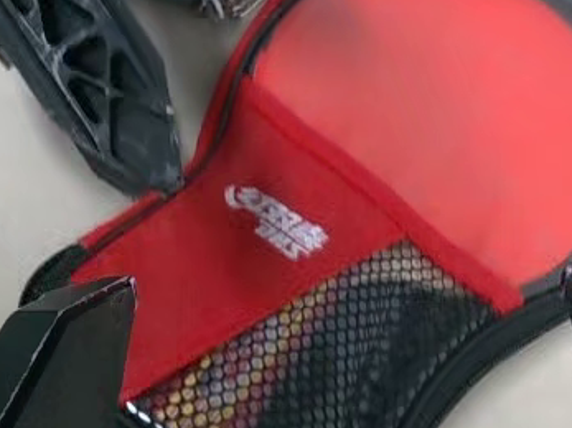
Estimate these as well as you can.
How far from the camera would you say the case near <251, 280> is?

Around 21.7cm.

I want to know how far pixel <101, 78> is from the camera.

15.3cm or so.

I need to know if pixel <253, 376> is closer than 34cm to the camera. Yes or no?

Yes

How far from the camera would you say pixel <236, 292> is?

21.5cm or so.

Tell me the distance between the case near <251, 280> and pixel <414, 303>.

Straight line: 5.7cm.

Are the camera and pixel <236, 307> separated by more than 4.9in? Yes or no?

Yes

